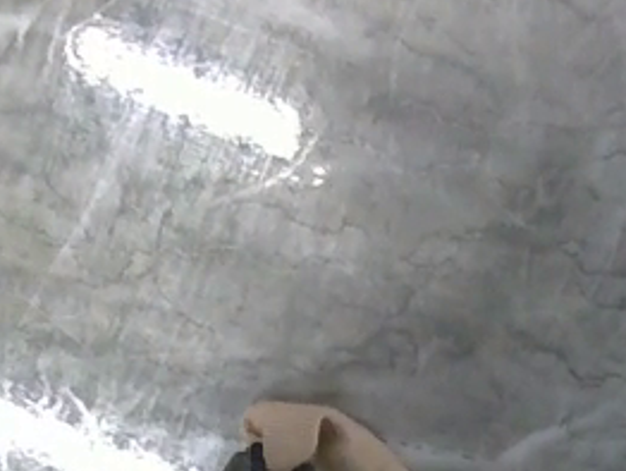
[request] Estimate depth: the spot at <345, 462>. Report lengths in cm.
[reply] 14.8
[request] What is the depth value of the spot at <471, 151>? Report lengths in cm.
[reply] 14.4
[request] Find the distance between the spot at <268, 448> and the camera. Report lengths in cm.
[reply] 14.6
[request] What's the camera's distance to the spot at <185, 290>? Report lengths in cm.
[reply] 15.0
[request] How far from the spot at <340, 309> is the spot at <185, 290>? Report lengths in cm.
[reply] 2.5
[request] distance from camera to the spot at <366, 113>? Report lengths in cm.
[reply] 14.5
